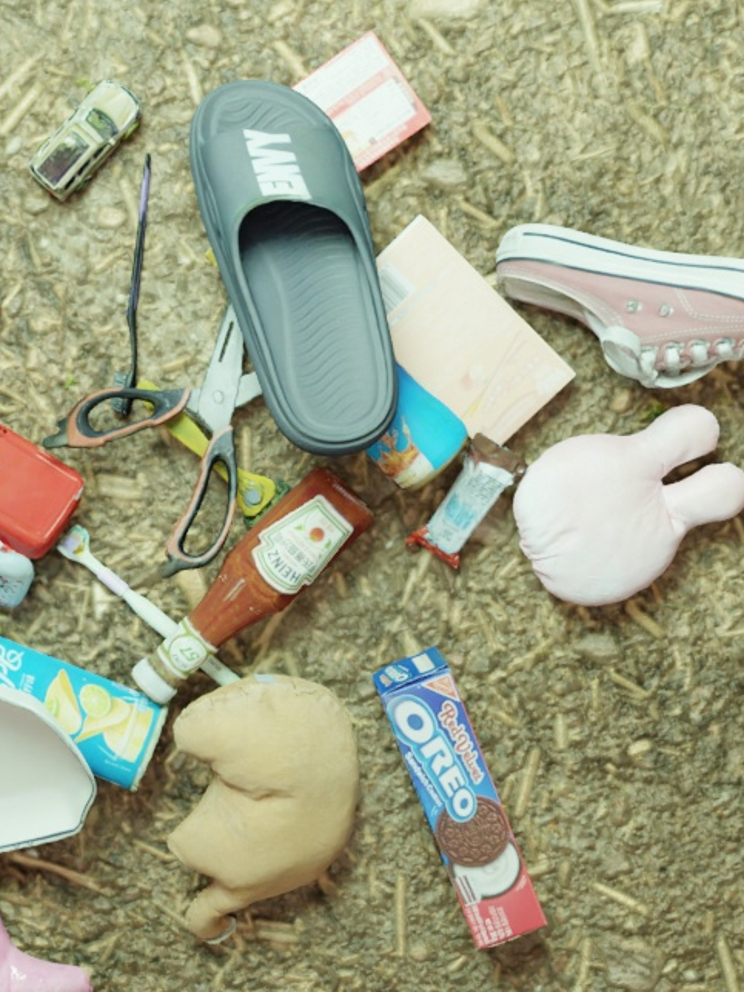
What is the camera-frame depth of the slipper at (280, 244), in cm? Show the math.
Opposite edges: (240, 80), (363, 450)
Physical size parallel to the image plane ≈ 25.2 cm
Apparent size = √((363 - 240)² + (450 - 80)²) = 390 px
Focal length ≈ 1410 px
Distance = focal length · physical size / apparent size = 1410 · 25.2 / 390 = 91.1 cm
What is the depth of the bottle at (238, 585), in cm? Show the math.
Opposite edges: (348, 489), (144, 692)
Physical size parallel to the image plane ≈ 20.5 cm
Apparent size = √((348 - 144)² + (692 - 489)²) = 288 px
Distance = focal length · physical size / apparent size = 1410 · 20.5 / 288 = 100.4 cm
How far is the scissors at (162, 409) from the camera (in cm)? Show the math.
Opposite edges: (76, 447), (232, 308)
Physical size parallel to the image plane ≈ 14.7 cm
Apparent size = √((232 - 76)² + (447 - 308)²) = 209 px
Distance = focal length · physical size / apparent size = 1410 · 14.7 / 209 = 99.2 cm
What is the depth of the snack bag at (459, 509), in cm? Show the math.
Opposite edges: (503, 446), (435, 556)
Physical size parallel to the image plane ≈ 9.2 cm
Apparent size = √((503 - 435)² + (556 - 446)²) = 129 px
Distance = focal length · physical size / apparent size = 1410 · 9.2 / 129 = 100.6 cm
